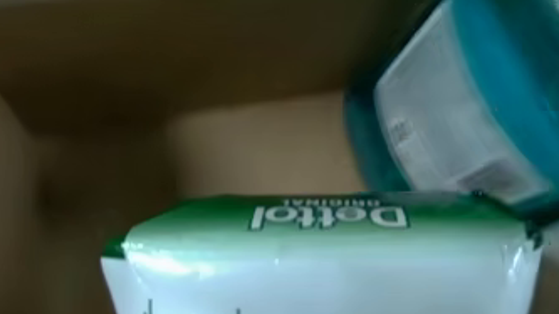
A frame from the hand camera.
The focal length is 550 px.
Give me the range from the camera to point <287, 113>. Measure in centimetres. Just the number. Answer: 23.1
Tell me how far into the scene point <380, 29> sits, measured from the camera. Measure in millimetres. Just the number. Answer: 189
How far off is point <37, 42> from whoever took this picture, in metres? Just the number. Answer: 0.153
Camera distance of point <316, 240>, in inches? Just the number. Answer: 2.4
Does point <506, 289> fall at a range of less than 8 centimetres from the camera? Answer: yes
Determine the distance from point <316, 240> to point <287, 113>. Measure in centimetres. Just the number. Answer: 17.2
